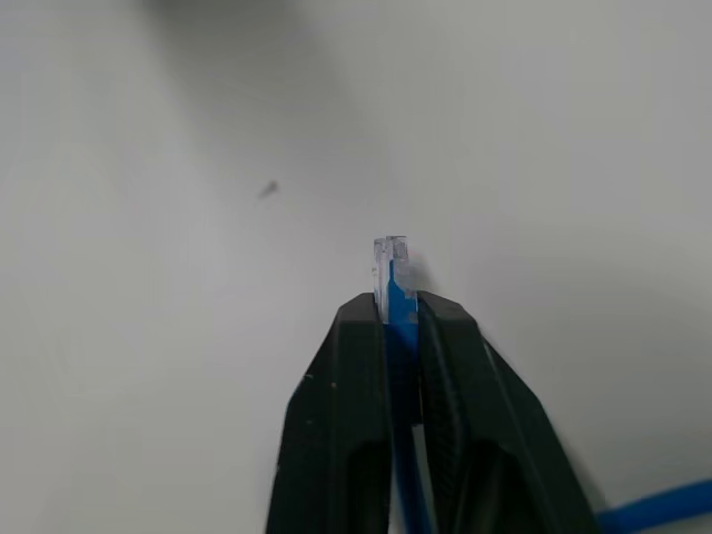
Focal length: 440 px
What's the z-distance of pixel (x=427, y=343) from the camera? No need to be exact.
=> roughly 78 mm
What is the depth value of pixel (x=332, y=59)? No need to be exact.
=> roughly 146 mm
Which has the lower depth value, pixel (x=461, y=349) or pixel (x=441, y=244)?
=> pixel (x=461, y=349)
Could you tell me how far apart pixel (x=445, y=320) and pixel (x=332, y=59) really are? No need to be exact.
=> roughly 108 mm
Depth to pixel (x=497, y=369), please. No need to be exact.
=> roughly 70 mm
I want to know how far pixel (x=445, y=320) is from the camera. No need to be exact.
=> roughly 77 mm
